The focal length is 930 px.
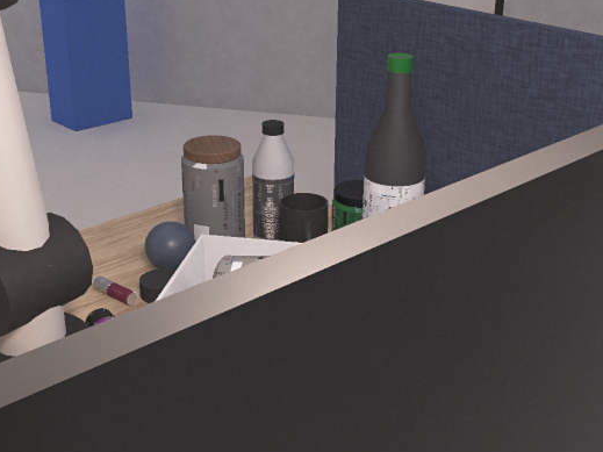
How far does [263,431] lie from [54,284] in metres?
0.685

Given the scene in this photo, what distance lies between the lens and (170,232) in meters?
1.210

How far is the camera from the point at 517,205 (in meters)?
0.397

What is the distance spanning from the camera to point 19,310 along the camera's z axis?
939 mm

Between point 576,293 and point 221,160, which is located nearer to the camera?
point 576,293

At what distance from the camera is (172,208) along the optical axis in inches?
56.57

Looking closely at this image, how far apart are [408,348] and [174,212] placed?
1081 millimetres

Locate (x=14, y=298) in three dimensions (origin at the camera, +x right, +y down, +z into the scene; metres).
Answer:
(-0.281, 0.071, 0.929)

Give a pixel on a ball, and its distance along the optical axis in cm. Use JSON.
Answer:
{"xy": [169, 244], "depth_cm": 120.5}

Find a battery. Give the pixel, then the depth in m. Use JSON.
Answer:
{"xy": [115, 291], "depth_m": 1.163}

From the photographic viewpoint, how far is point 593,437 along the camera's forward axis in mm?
536

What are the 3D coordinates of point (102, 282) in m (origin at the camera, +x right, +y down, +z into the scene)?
(-0.248, 0.071, 1.179)

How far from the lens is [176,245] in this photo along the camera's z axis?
120.7 cm

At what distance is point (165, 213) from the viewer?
4.661 feet

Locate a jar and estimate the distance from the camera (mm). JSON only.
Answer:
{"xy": [213, 186], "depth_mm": 1228}

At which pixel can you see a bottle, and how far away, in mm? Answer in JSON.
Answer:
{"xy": [271, 179], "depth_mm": 1264}

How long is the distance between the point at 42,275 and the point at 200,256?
0.249 metres

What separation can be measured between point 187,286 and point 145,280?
0.264 ft

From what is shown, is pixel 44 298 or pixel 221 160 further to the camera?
pixel 221 160

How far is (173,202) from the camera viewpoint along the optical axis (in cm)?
145.8
